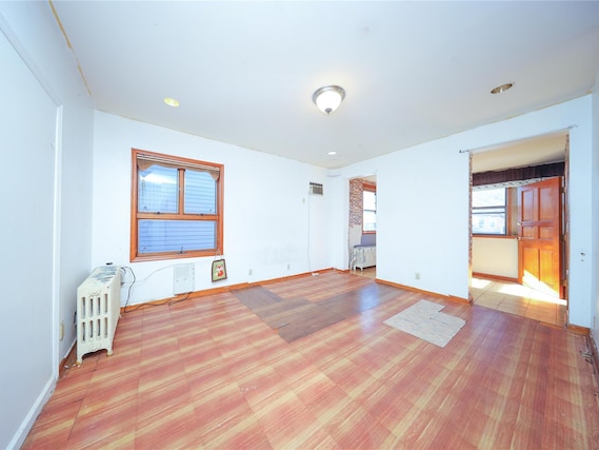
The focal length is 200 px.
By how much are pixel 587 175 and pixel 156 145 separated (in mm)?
5392

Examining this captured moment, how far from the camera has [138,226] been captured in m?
2.85

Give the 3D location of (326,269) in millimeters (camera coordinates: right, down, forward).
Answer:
(657, 1123, 5161)

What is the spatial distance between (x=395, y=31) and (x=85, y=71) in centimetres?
282

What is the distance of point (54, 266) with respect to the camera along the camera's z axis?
1.45 m

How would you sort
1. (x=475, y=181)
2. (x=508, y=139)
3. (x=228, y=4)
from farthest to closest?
(x=475, y=181), (x=508, y=139), (x=228, y=4)

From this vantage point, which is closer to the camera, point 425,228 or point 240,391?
point 240,391

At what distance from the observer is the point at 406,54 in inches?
69.0

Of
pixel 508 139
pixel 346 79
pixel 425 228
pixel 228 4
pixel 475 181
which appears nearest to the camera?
pixel 228 4

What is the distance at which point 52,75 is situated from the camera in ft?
4.65

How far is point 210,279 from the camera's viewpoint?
133 inches

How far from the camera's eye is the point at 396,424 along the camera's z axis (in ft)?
4.26

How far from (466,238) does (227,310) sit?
3749mm

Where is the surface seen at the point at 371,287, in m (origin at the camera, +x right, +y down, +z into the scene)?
(1.34, 1.19, 3.97)

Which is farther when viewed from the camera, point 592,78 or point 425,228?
point 425,228

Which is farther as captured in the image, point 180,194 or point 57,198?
point 180,194

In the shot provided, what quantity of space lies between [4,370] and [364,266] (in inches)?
216

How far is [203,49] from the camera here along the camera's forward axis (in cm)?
165

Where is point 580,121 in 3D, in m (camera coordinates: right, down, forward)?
(3.14, -1.16, 2.47)

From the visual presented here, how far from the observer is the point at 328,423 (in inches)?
50.2

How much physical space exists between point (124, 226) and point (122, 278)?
725mm

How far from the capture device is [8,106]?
39.5 inches

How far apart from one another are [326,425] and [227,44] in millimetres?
2818
